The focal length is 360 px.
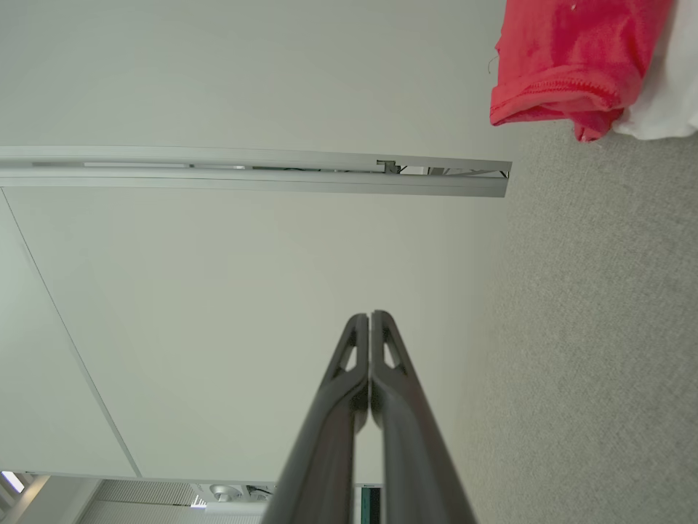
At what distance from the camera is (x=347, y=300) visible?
0.82 m

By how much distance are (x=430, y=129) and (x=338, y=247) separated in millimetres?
290

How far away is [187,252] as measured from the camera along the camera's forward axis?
79.5cm

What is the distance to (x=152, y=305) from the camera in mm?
855

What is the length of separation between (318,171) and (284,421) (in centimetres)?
69.7

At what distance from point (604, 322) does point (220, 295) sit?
777mm

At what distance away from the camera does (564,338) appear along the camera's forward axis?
23.7 centimetres

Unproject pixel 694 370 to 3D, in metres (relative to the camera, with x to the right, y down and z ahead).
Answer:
(0.147, 0.046, 0.138)

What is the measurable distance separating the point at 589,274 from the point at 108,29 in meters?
0.80

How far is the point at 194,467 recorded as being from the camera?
1.09 metres

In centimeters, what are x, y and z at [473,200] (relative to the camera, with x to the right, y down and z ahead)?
(24.6, -12.2, 70.9)

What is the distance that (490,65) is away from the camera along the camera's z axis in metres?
0.61

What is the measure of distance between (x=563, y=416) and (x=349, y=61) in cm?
61.2

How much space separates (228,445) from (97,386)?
39.3 centimetres

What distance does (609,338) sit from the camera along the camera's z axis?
0.19 meters

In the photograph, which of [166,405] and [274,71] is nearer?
[274,71]

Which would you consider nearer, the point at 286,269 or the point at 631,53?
the point at 631,53

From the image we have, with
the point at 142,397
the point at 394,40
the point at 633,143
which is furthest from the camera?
the point at 142,397

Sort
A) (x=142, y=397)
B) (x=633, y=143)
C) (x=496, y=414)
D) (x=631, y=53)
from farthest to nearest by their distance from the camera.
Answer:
(x=142, y=397), (x=496, y=414), (x=633, y=143), (x=631, y=53)

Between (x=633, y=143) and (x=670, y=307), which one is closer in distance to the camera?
(x=670, y=307)

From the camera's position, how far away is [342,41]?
0.61m

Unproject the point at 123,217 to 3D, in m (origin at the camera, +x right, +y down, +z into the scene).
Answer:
(-0.469, -0.092, 0.772)

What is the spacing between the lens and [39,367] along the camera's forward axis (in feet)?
3.10
